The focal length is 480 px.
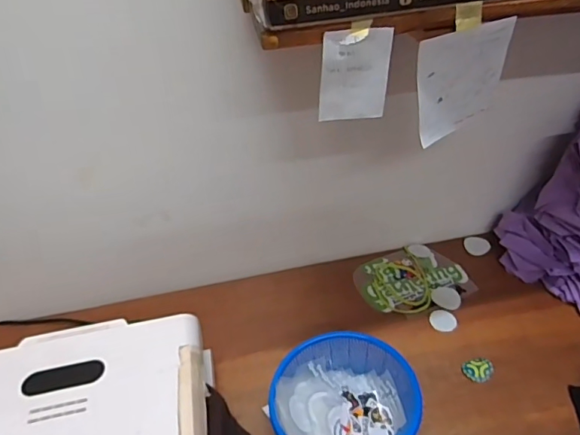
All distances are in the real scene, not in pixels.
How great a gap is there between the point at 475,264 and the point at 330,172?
400 millimetres

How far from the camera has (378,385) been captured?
0.841m

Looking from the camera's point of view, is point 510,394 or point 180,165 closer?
point 510,394

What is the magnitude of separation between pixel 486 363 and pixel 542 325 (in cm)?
16.6

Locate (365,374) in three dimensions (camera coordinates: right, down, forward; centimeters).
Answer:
(13.7, 28.4, 86.2)

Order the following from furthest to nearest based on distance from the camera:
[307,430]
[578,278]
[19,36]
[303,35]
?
[19,36] > [578,278] > [307,430] > [303,35]

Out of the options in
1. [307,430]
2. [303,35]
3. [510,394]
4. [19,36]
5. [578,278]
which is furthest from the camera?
[19,36]

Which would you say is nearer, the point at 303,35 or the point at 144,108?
the point at 303,35

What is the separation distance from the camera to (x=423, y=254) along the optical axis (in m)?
1.132

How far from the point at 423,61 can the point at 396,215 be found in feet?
1.964

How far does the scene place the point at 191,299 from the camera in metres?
1.174

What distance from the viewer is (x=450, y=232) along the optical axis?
45.39 inches

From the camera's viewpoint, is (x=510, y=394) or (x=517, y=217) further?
(x=517, y=217)

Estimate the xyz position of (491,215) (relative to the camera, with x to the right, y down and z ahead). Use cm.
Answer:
(49.1, -0.5, 114.6)

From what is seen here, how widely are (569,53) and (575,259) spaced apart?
0.540 metres

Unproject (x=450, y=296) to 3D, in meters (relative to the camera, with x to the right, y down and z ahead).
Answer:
(0.353, 0.173, 1.039)

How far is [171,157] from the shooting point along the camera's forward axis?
1.102 m

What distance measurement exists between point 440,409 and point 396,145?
1.703 feet

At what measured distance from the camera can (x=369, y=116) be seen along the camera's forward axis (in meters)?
0.578

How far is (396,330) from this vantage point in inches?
38.62

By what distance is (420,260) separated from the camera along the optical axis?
1.119 meters

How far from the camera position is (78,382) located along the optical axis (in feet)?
2.502

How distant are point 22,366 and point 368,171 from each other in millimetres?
737
